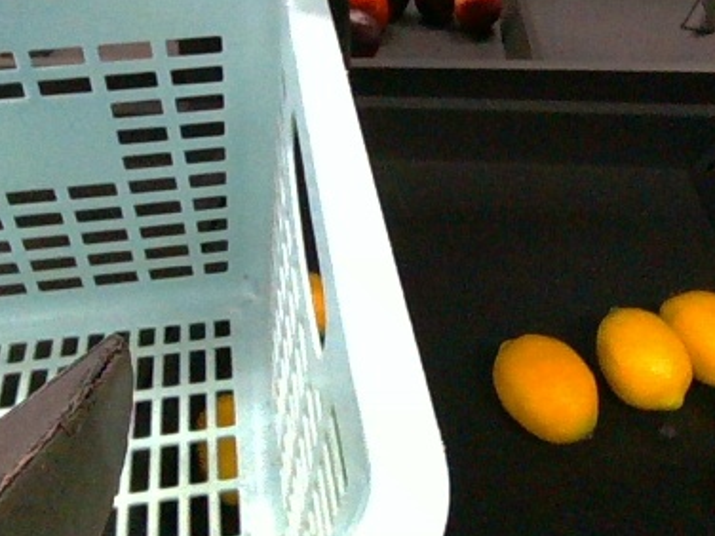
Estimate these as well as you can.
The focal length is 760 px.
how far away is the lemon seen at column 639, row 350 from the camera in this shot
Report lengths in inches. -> 22.3 in
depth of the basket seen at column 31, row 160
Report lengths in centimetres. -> 36.1 cm
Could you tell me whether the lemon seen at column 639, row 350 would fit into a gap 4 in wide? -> yes
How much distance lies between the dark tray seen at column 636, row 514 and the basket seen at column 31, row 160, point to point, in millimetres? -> 435 mm
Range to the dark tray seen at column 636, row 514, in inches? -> 19.9 in
